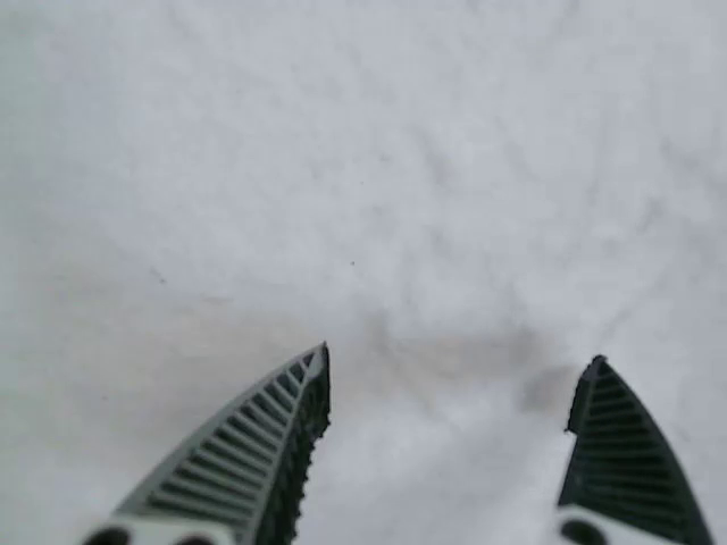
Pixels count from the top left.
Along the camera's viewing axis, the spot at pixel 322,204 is 11.7 cm out.
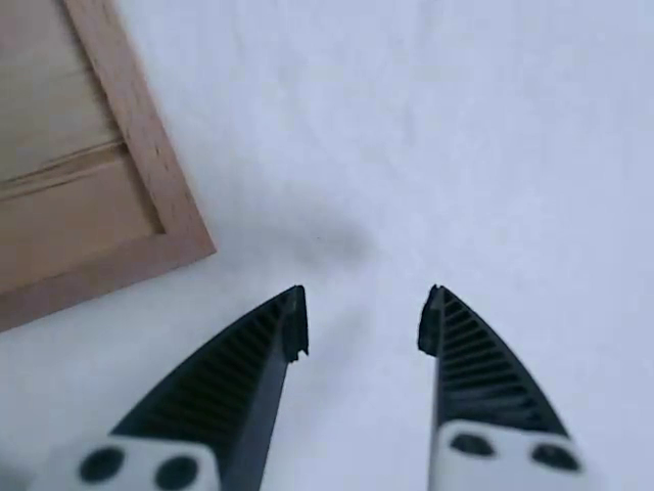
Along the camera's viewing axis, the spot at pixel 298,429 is 15.9 cm out.
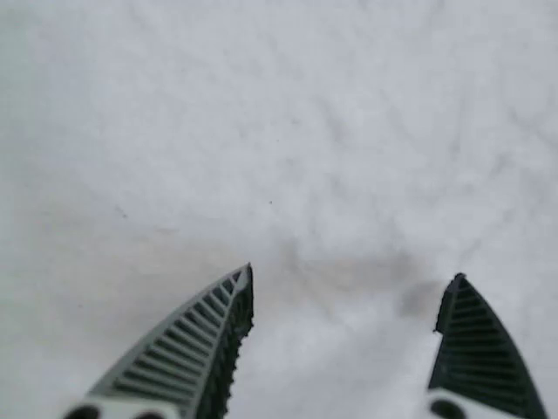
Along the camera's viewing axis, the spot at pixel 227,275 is 12.7 cm out.
